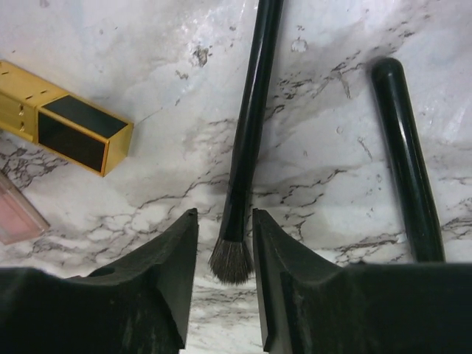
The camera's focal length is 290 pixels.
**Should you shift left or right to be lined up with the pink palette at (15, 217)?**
I'm going with left.

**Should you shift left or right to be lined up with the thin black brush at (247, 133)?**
I'm going with right.

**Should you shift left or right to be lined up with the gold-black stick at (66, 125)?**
I'm going with left.

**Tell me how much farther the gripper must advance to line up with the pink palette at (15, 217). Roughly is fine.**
About 3 cm along the axis.

